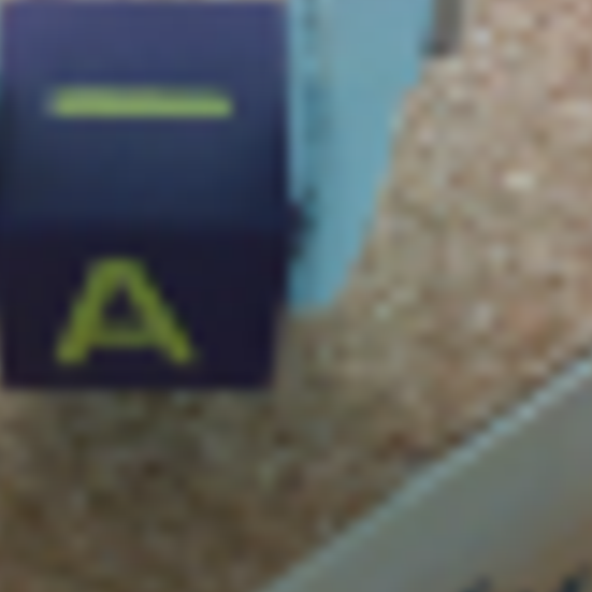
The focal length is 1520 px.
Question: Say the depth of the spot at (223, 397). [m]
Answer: 0.214 m.

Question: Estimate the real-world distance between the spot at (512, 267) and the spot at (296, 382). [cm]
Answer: 3.9 cm.

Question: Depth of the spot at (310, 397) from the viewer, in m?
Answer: 0.216 m.

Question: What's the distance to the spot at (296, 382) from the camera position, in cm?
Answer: 21.7 cm.

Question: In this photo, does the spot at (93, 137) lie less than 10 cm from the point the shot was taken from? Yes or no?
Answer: No.

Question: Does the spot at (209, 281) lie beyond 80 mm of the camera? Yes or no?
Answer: Yes.

